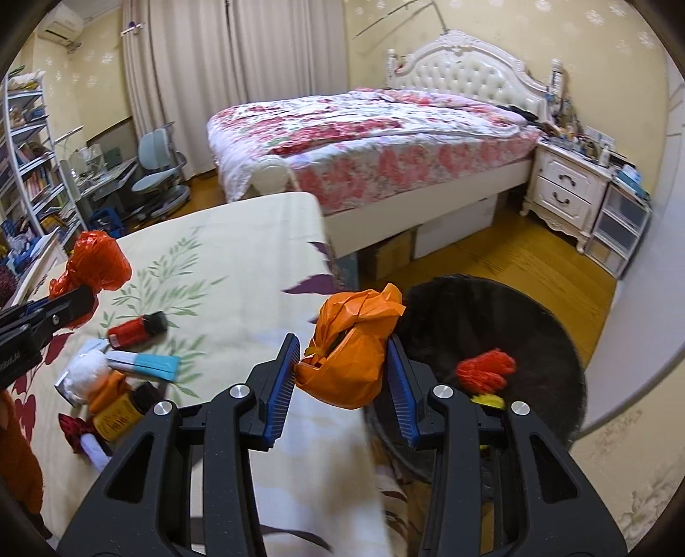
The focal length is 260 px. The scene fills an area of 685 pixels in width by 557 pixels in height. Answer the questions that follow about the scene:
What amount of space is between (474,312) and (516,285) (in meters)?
0.96

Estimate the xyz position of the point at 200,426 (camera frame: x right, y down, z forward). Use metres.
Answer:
(-0.042, 0.044, 0.060)

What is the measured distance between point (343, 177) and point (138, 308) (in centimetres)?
62.3

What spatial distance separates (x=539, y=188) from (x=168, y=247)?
1.86m

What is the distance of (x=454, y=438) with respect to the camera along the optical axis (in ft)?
0.18

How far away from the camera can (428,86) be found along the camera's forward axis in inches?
76.55

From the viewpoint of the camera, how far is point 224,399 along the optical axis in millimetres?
68

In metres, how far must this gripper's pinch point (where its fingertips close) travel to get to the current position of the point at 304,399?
0.07

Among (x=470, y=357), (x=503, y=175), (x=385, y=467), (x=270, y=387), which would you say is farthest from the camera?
(x=503, y=175)

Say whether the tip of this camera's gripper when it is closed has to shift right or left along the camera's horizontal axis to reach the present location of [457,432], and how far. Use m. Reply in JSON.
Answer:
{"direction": "right", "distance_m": 0.029}

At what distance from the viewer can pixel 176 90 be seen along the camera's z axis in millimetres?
1734

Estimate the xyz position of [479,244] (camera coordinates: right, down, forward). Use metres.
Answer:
(0.742, -0.176, 1.293)

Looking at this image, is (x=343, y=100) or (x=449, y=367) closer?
(x=449, y=367)

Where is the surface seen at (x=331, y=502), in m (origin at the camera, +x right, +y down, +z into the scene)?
(-0.007, 0.136, 0.116)

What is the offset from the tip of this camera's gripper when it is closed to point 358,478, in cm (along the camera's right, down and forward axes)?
(0.8, 8.9, 0.0)

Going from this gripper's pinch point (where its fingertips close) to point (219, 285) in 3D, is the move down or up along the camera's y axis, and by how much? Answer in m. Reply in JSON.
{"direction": "up", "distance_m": 0.028}

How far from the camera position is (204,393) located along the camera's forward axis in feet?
0.55

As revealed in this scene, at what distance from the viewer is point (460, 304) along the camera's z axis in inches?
13.33

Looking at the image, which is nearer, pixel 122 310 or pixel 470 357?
pixel 122 310

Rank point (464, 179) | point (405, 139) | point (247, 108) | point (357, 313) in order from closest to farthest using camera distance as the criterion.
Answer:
1. point (357, 313)
2. point (405, 139)
3. point (464, 179)
4. point (247, 108)

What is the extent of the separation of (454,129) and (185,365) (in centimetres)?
112.9

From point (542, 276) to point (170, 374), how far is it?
1.48m

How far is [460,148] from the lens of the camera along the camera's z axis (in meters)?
0.88

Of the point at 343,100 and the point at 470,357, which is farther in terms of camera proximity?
the point at 343,100

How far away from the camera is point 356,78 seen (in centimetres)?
263.0

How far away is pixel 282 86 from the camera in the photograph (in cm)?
230.7

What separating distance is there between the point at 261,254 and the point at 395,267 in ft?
3.07
